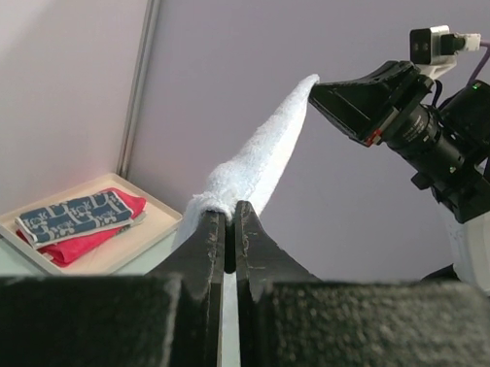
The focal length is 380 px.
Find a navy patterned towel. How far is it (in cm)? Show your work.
Pixel: (73, 218)
Edge pixels: (21, 231), (126, 205)
Span in the image = √((126 − 21)² + (231 − 205)²) = 108 px
True span ≈ 25.4 cm
Distance from the camera = focal length × true span ÷ span in the image = 380 × 25.4 ÷ 108 = 89.4 cm
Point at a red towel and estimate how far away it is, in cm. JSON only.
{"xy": [64, 252], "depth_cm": 83.5}
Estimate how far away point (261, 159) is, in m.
0.187
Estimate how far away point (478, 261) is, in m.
0.527
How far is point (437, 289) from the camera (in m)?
0.034
